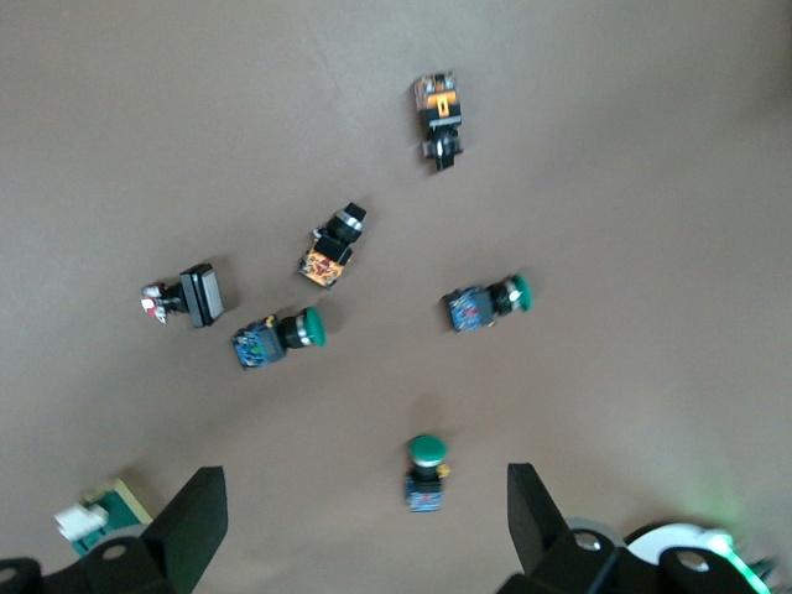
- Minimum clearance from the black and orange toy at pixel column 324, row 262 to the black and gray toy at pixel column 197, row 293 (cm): 7.1cm
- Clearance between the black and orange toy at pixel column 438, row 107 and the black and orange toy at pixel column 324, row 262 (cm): 7.1cm
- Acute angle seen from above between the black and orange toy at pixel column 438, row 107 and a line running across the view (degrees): 80°
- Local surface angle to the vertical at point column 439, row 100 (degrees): 86°
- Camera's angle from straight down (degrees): 18°
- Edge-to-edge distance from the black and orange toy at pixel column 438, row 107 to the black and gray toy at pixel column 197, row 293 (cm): 20.8cm
